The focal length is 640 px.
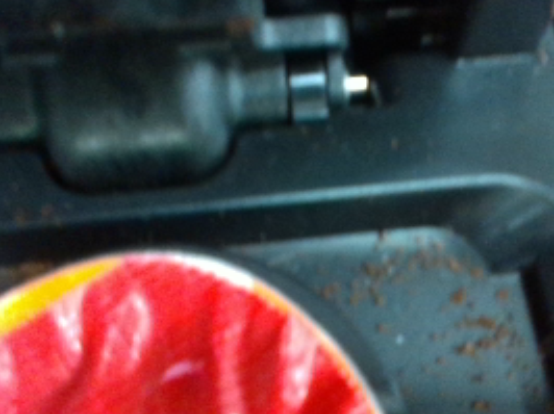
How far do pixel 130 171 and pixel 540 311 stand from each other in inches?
2.08

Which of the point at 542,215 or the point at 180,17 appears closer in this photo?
the point at 180,17

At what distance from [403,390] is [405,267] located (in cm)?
1.5

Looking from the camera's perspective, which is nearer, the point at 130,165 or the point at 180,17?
the point at 180,17

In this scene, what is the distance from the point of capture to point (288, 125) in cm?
8.1

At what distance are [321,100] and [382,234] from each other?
19 mm

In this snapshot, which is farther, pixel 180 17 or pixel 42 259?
pixel 42 259

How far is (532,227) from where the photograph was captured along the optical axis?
0.078 meters

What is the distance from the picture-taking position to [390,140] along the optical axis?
3.11 inches

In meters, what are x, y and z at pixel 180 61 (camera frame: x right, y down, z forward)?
(-0.011, -0.017, 0.074)

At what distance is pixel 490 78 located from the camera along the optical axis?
0.082 m

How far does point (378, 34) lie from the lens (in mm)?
96

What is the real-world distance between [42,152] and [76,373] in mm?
31

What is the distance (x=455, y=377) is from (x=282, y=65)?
4.4 centimetres

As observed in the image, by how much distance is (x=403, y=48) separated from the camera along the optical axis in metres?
0.095

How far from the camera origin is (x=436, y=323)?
0.260ft

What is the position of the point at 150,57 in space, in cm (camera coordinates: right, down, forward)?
(-1.4, -1.7, 7.4)

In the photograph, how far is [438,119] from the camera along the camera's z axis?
0.262 feet

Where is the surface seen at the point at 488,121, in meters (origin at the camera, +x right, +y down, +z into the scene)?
(0.027, -0.011, 0.079)

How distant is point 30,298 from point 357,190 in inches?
1.49

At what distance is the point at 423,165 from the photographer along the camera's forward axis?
0.077 m
